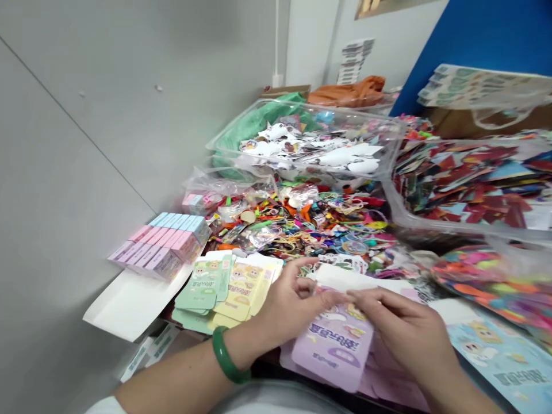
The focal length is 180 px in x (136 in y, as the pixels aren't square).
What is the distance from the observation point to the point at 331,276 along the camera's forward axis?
258 mm

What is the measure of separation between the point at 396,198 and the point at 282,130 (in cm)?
42.3

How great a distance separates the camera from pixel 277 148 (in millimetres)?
600

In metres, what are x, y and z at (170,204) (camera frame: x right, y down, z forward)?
(-0.325, -0.011, 0.493)

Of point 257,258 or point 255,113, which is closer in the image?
point 257,258

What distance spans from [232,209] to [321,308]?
1.342 feet

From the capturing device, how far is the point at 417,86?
101.4 cm

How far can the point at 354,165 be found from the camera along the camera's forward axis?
50.6cm

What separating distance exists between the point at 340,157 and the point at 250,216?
0.30m

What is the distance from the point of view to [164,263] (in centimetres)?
32.5

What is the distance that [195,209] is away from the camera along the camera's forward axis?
1.608ft

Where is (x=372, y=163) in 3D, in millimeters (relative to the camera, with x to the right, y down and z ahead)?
(211, -133, 505)

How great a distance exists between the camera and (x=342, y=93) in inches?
56.55

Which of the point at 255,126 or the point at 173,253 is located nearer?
the point at 173,253

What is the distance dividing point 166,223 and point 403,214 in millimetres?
503

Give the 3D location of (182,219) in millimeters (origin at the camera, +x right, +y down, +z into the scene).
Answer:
(-243, 44, 422)

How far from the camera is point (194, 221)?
419mm

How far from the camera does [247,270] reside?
34.8cm

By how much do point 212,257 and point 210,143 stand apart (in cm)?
42.4

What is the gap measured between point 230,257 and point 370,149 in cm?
50.7
